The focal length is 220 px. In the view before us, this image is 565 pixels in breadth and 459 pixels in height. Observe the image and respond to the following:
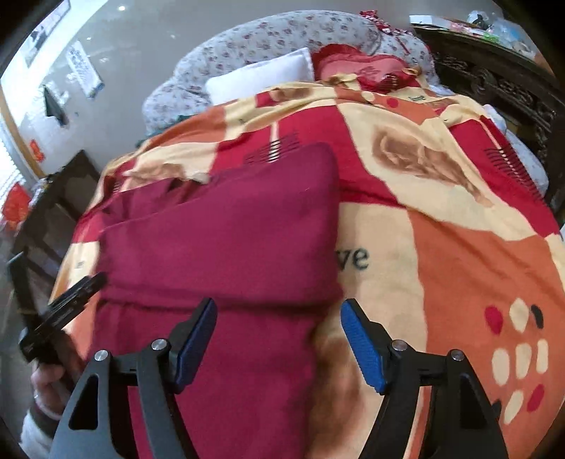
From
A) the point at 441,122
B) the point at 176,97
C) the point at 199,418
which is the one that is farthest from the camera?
the point at 176,97

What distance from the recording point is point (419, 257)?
0.167 meters

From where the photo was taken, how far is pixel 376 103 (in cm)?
40.4

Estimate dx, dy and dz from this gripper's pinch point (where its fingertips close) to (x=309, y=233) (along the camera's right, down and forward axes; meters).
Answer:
(0.022, -0.044, 0.036)

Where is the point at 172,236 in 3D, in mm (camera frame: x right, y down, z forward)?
(-132, -9, 246)

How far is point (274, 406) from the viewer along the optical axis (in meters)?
0.133

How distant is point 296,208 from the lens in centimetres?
17.7

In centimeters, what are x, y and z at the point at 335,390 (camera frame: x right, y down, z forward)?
(4.5, 11.5, 13.8)

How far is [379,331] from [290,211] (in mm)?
122

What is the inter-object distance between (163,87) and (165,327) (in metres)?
1.045

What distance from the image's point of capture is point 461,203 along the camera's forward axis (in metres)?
0.183

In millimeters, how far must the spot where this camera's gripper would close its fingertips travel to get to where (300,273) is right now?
34

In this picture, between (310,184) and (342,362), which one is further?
(310,184)

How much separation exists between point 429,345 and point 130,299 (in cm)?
34.7

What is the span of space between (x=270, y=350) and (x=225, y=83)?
0.862 m

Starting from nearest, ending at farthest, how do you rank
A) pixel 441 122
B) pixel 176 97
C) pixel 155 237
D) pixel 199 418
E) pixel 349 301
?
pixel 349 301
pixel 199 418
pixel 155 237
pixel 441 122
pixel 176 97

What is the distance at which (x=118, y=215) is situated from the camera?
29.9 centimetres

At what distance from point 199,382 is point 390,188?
0.896ft

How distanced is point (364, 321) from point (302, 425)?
0.111 m

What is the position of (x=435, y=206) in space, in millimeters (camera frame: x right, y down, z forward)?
(164, -39, 182)

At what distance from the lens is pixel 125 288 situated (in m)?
0.252

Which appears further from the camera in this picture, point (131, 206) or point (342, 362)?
point (131, 206)

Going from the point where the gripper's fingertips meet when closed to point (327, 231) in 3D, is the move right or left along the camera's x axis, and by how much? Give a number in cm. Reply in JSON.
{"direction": "right", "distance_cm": 3.7}

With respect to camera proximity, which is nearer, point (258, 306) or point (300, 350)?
point (300, 350)

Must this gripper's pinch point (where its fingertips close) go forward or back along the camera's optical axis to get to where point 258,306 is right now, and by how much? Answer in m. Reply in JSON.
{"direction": "forward", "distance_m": 0.044}

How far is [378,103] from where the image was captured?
1.318 ft

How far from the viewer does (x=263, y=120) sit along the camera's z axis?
401 mm
